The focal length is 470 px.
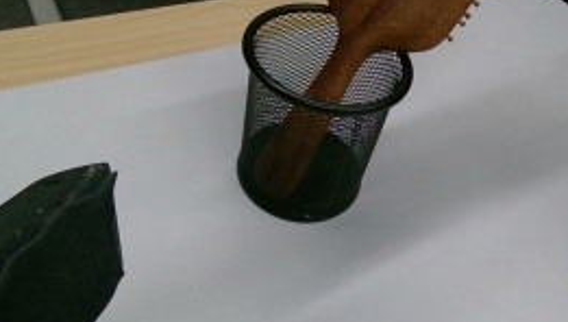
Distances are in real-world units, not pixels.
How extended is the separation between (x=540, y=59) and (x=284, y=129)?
0.347 m

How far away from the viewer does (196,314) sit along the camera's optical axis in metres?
0.246

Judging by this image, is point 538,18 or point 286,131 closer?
point 286,131

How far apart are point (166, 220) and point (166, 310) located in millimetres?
56

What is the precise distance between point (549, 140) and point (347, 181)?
0.696ft

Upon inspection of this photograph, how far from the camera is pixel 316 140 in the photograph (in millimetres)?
241

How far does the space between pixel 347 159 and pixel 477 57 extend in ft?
0.847

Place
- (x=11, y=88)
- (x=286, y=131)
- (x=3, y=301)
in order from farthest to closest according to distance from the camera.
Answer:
(x=11, y=88), (x=286, y=131), (x=3, y=301)

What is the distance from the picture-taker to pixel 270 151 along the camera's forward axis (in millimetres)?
261

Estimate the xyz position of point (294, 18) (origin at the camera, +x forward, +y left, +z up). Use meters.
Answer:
(0.270, -0.007, 0.080)

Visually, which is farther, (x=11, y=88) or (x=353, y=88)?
(x=11, y=88)

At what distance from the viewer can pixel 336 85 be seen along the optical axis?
0.267m

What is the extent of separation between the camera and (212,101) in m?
0.356

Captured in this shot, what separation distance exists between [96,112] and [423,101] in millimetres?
250

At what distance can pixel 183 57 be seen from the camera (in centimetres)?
38.5

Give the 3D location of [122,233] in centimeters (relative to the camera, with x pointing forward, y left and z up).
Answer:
(27.2, 9.0, -4.1)

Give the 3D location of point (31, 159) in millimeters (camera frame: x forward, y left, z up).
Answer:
(299, 153, 0)

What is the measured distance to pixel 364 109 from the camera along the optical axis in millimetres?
223

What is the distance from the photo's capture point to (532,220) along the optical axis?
318mm

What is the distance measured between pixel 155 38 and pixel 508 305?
351 millimetres

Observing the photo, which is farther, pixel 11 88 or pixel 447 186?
pixel 11 88

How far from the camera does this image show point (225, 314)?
248 mm

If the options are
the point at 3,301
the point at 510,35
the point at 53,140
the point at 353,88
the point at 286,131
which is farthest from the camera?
the point at 510,35
